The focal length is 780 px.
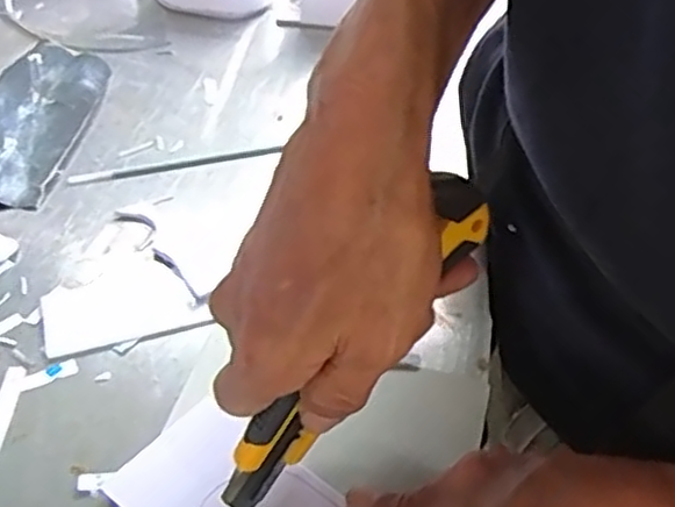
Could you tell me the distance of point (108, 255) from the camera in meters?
0.43

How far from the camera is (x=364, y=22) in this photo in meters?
0.26

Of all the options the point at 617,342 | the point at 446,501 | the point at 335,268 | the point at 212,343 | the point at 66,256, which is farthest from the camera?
the point at 66,256

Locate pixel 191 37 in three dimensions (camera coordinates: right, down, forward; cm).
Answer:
(-10.3, -15.4, 58.0)

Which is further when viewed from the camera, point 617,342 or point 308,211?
point 617,342

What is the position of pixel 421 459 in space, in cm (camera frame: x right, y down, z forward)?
(3.7, 9.1, 33.9)

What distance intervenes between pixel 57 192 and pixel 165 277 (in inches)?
3.68

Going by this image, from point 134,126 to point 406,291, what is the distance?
1.024 feet

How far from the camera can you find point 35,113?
50.0cm

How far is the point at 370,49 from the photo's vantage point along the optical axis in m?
0.25

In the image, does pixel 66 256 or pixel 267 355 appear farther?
pixel 66 256

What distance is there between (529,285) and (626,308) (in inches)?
2.65

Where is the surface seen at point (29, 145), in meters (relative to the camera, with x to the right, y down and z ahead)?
(-0.179, -0.063, 0.483)

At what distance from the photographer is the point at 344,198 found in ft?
0.80

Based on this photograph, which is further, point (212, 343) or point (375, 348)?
point (212, 343)

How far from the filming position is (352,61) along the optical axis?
25.0 cm

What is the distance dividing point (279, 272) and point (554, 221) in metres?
0.13

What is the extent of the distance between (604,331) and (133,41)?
1.284ft

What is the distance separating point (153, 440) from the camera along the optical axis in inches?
13.59

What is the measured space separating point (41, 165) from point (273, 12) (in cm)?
22.6

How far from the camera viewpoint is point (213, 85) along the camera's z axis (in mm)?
537

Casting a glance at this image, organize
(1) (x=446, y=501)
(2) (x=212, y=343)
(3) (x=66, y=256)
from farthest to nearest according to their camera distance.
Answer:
1. (3) (x=66, y=256)
2. (2) (x=212, y=343)
3. (1) (x=446, y=501)

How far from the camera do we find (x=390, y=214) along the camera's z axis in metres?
0.24
